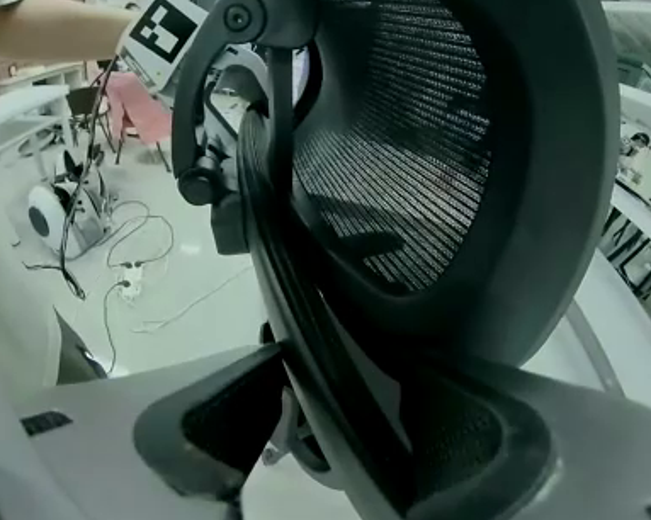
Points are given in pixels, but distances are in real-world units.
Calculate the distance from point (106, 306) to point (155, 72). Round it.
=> about 54 inches
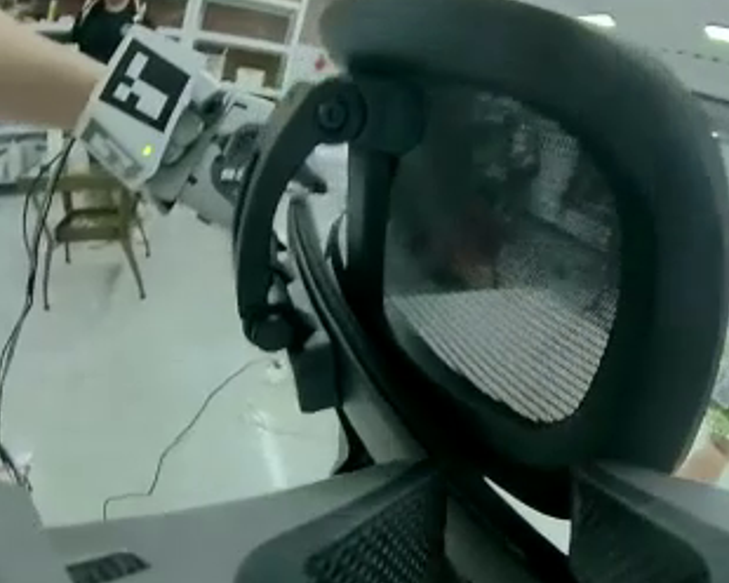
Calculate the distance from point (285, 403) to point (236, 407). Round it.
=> about 8 inches
